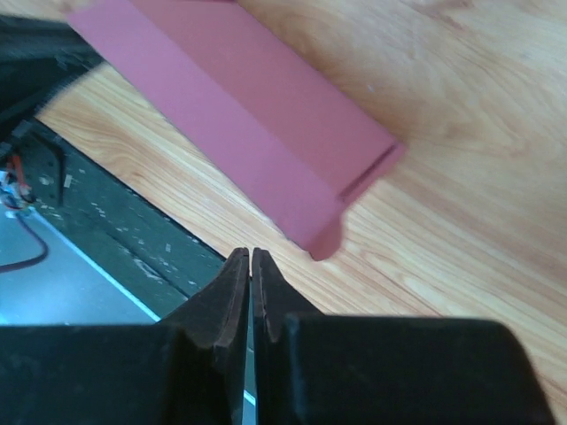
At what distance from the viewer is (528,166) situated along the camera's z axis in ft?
0.574

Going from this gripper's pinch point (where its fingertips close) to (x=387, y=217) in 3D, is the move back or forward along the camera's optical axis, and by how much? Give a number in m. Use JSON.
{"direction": "forward", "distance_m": 0.068}

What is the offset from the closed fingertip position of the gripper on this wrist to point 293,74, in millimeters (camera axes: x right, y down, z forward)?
(23, -81, 27)

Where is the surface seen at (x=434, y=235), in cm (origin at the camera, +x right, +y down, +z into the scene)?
(7.9, 1.2, 20.8)

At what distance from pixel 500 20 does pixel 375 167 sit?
0.078 m

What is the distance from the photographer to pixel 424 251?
214 millimetres

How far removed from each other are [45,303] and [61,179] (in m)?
0.250

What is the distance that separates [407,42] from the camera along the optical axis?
17.7 cm

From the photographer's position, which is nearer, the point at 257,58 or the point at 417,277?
the point at 257,58

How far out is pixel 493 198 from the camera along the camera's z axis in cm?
18.7

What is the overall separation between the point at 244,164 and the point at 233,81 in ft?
0.114

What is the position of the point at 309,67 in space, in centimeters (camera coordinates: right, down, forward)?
(1.3, -7.4, 19.4)

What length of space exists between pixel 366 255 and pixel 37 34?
198 millimetres

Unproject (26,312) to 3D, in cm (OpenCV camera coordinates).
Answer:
(-40.8, 16.0, 56.6)

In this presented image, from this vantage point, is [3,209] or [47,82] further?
[3,209]

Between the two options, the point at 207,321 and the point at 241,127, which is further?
the point at 241,127

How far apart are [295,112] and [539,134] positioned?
104mm

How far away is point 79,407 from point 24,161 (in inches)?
17.33

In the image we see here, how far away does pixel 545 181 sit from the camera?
17.4 centimetres

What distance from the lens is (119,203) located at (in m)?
0.332

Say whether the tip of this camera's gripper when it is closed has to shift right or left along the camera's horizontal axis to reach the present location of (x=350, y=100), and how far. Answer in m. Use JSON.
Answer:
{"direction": "right", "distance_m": 0.052}

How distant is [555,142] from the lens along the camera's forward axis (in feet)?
0.548

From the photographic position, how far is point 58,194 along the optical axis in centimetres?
37.0

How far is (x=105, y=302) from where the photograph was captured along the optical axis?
414mm

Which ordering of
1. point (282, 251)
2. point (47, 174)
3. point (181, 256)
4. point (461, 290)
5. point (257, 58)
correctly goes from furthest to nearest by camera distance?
point (47, 174) → point (181, 256) → point (282, 251) → point (461, 290) → point (257, 58)

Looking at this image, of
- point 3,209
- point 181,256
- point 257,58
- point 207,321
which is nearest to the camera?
point 207,321

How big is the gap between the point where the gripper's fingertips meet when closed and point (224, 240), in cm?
14.1
